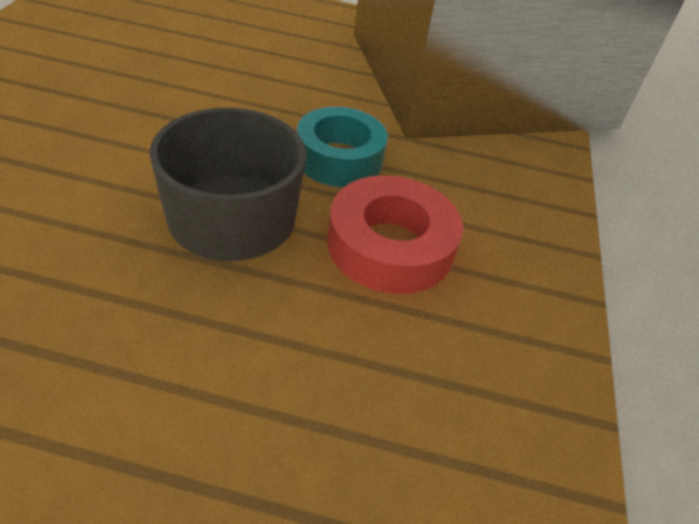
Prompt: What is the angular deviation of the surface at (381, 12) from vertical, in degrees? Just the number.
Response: 0

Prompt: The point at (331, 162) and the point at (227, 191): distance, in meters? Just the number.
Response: 0.056

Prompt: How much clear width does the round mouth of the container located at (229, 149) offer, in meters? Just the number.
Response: 0.064

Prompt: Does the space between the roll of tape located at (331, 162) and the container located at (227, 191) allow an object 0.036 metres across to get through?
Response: No

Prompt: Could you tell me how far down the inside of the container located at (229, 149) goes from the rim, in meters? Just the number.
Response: 0.038

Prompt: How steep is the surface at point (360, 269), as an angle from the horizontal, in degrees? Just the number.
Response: 90

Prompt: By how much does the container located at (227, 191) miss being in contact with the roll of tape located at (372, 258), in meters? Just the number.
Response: 0.016

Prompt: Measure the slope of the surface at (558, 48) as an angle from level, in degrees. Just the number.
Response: 90

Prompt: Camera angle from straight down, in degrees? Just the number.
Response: 44

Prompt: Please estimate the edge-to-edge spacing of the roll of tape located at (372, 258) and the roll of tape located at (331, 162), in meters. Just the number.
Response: 0.016

